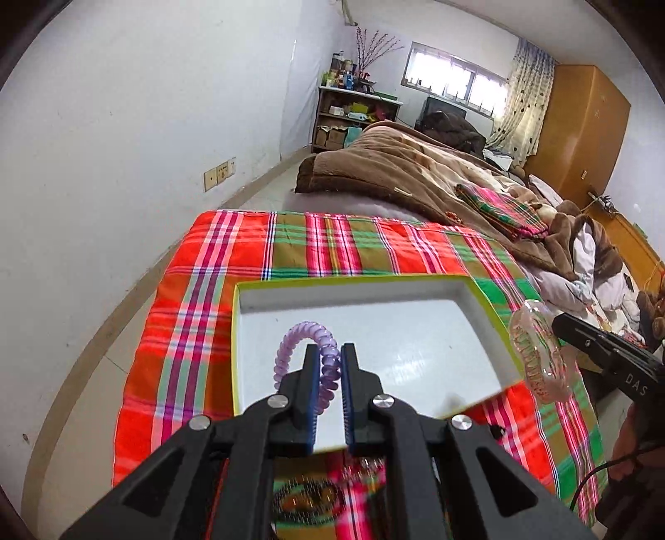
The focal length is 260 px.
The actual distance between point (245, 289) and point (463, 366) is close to 0.23m.
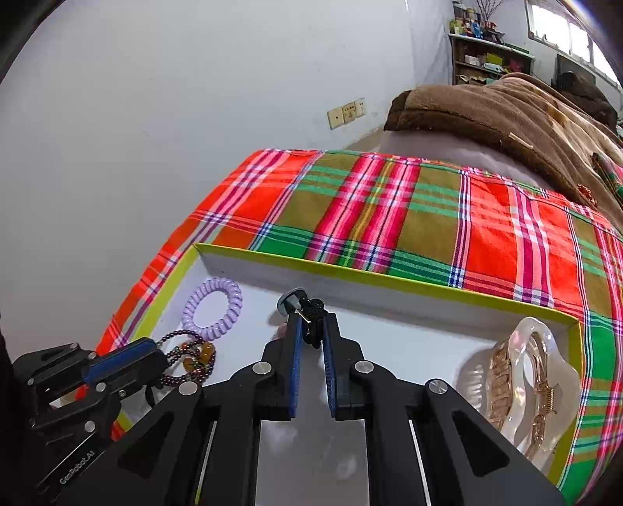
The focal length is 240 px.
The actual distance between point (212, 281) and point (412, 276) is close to 0.15m.
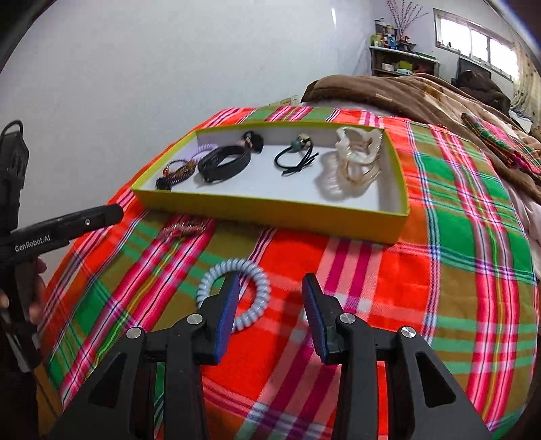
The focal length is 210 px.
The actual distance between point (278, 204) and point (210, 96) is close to 0.93m.
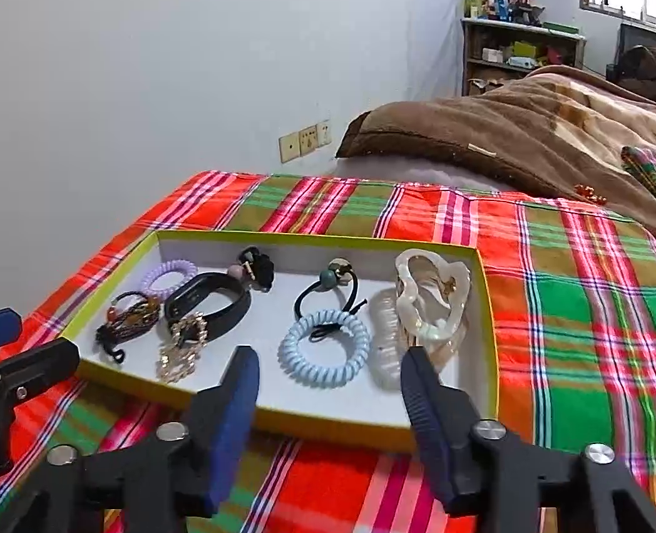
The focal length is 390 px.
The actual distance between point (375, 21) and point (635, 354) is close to 1.51m.
